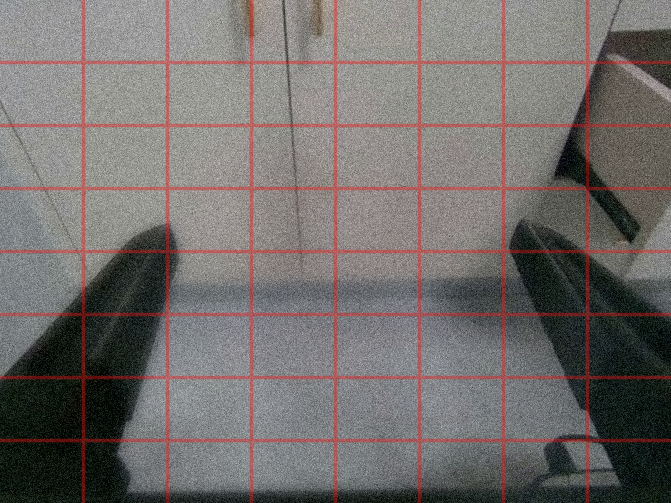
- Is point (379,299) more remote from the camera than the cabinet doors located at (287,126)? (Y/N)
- Y
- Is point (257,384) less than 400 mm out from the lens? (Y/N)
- N
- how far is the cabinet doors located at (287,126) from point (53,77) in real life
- 319 mm
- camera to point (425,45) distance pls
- 600 mm
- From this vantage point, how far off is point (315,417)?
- 814 mm
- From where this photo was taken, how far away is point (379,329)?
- 956 mm
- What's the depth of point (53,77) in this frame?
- 590 mm
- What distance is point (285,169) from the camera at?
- 719 mm
